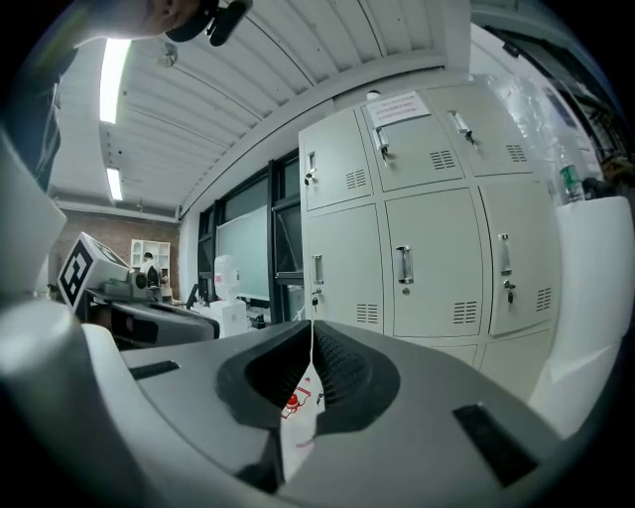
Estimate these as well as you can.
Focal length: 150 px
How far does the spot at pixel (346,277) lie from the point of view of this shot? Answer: ~48.5 cm
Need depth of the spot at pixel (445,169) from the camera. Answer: ~33.2 cm
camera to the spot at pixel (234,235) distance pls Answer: ~232.5 cm
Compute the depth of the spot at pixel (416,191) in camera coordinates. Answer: ~38.2 cm
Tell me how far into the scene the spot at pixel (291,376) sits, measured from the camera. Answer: ~7.9 cm
